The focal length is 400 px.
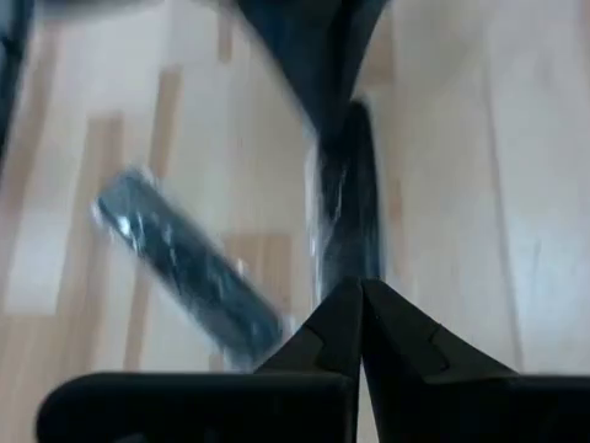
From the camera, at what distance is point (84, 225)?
0.720 feet

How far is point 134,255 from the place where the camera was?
0.206m

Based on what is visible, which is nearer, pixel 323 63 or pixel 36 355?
pixel 323 63

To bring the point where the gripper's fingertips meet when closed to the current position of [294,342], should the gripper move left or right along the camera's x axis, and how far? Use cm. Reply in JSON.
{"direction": "left", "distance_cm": 1.8}

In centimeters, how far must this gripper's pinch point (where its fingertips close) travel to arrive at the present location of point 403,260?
7.1

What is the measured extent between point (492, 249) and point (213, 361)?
13.2 centimetres

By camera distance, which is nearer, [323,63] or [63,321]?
[323,63]

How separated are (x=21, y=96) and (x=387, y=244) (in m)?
0.241

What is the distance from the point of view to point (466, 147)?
17.8cm

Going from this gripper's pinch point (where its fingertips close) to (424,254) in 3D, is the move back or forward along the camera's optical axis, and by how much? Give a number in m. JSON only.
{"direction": "forward", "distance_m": 0.063}

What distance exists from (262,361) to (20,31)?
268 mm

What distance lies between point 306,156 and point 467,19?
0.107 metres

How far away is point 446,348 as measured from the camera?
64mm

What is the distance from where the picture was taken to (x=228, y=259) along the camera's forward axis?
0.193 metres

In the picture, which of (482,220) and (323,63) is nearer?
(323,63)

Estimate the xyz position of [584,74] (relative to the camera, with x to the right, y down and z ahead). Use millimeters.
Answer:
(133, -67, 173)

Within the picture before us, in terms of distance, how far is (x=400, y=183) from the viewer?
0.182 metres

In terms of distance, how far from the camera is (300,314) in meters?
0.178

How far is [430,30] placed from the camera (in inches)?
7.81

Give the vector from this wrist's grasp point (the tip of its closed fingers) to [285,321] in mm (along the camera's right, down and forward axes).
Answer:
(-22, 26, 70)

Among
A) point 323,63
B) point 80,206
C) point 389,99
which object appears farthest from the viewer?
point 80,206

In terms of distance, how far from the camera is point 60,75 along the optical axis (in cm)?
25.4

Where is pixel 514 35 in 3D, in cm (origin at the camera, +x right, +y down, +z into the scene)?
(10.7, -9.1, 18.6)

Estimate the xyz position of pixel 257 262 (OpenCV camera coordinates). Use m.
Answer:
(-0.017, 0.019, 0.189)

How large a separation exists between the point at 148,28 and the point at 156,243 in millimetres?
135

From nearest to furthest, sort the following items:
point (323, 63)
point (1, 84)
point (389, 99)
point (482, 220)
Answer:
point (323, 63) → point (482, 220) → point (389, 99) → point (1, 84)

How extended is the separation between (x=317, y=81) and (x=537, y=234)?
11.1cm
